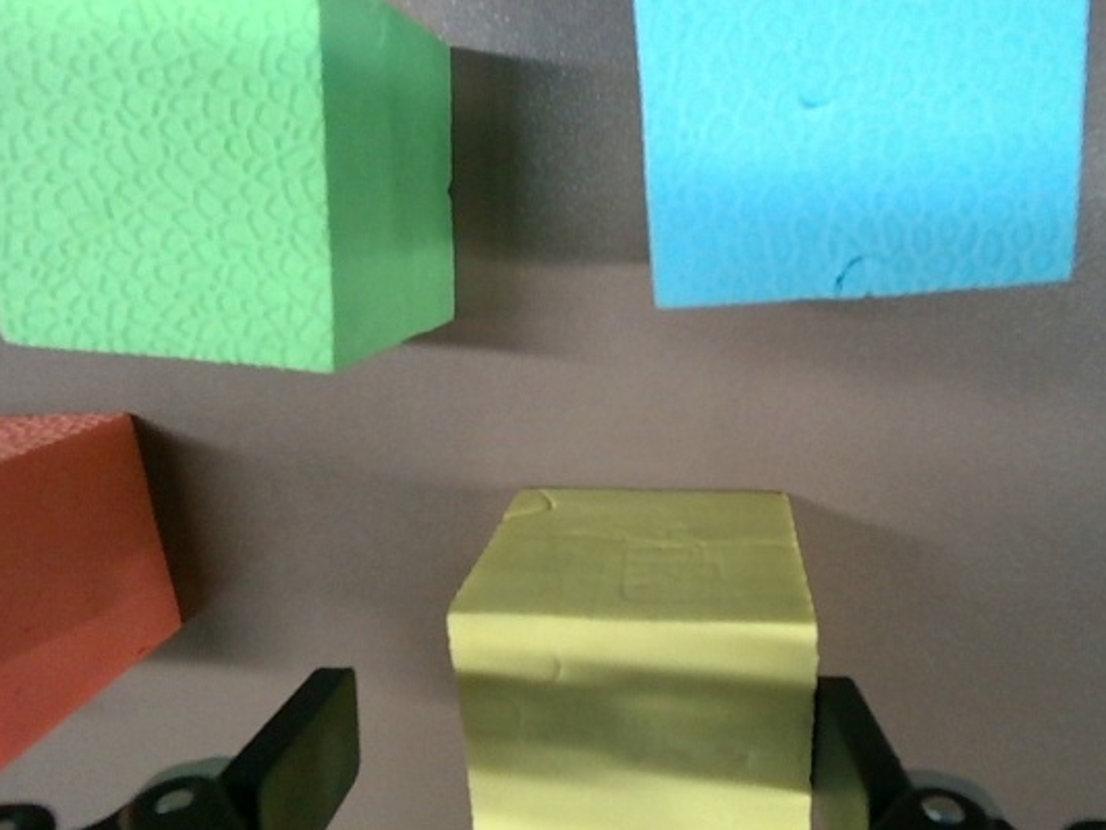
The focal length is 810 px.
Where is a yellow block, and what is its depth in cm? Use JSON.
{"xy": [640, 708], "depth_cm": 14.0}
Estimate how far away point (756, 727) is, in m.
0.139
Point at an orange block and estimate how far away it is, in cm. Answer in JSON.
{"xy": [48, 573], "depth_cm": 17.8}
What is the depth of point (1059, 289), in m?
0.169
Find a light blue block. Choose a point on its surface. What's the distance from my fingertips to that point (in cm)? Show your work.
Where the fingertips would meet: pixel (584, 719), depth ≈ 16.4 cm
Light blue block: pixel (858, 96), depth ≈ 10.8 cm
Ahead = object depth - fingertip depth = 10.8 - 16.4 = -5.6 cm
Right of the fingertips ≈ 4.0 cm
Down from the fingertips ≈ -10.5 cm
Straight-line distance = √(ahead² + right² + down²) = √((-5.6)² + 4.0² + (-10.5)²) = 12.6 cm
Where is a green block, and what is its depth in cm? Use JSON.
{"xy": [194, 148], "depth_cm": 12.2}
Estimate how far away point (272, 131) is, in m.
0.120
